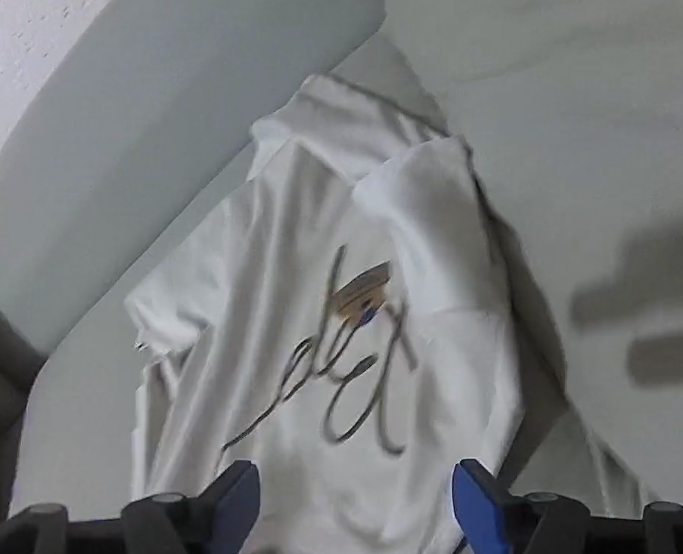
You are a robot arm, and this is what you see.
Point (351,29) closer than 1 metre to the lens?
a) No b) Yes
b) Yes
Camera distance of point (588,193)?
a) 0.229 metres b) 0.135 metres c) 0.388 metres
a) 0.229 metres
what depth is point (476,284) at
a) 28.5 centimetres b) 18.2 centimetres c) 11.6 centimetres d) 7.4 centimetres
a) 28.5 centimetres
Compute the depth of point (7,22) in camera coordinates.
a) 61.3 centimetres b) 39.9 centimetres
a) 61.3 centimetres
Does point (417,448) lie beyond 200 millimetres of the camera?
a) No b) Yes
b) Yes
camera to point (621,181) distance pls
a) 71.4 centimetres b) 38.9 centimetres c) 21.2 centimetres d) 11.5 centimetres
c) 21.2 centimetres
